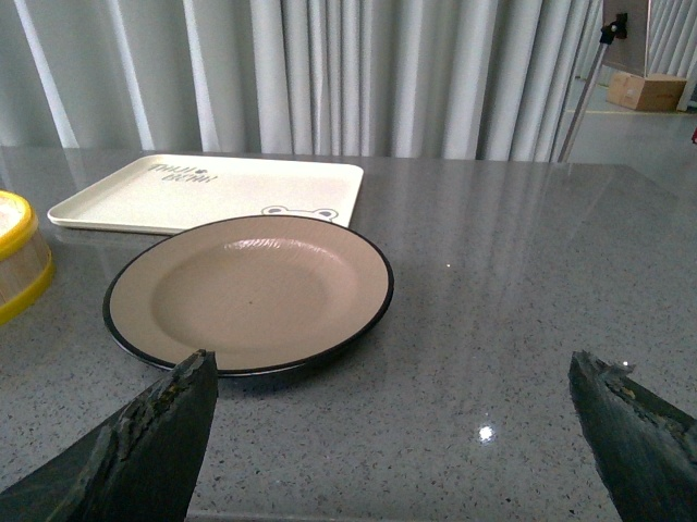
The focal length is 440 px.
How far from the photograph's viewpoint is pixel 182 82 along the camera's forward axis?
77.5cm

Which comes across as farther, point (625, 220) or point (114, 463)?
point (625, 220)

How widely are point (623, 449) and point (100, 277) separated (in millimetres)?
464

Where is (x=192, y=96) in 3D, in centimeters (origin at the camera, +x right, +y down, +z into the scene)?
(-28.8, -31.3, 79.2)

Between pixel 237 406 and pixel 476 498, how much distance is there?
16.1 cm

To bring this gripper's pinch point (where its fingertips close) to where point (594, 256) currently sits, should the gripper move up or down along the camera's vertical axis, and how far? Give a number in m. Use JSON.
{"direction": "up", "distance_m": 0.034}

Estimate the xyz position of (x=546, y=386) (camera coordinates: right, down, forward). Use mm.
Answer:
(145, 89, 317)

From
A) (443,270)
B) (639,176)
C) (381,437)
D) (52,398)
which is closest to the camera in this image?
(381,437)

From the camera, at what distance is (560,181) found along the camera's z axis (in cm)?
70.7

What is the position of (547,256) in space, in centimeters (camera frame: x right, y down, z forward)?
(22.4, -1.2, 48.9)

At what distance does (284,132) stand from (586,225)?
1.711 ft

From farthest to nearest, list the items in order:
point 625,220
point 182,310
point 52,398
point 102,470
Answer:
point 625,220 > point 182,310 > point 52,398 > point 102,470

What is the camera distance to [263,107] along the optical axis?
0.77 meters

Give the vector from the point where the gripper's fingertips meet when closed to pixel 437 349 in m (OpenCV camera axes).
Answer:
(0.063, 0.045, 0.250)

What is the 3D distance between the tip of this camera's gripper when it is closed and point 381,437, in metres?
0.20

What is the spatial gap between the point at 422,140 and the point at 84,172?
23.14 inches

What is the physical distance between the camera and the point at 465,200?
0.63 metres

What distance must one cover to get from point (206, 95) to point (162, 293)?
499mm

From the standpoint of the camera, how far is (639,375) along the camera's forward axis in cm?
32.9

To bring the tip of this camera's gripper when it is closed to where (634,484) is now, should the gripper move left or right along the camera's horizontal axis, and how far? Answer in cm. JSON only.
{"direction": "right", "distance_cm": 4.5}

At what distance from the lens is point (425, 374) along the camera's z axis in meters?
0.33

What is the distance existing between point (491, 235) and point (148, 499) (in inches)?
20.03

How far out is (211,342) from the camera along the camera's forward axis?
12.87 inches

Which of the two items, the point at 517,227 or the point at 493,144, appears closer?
the point at 517,227

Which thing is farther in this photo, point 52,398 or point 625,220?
point 625,220

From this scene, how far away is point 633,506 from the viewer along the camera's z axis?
0.264ft

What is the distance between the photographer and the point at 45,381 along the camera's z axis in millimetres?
313
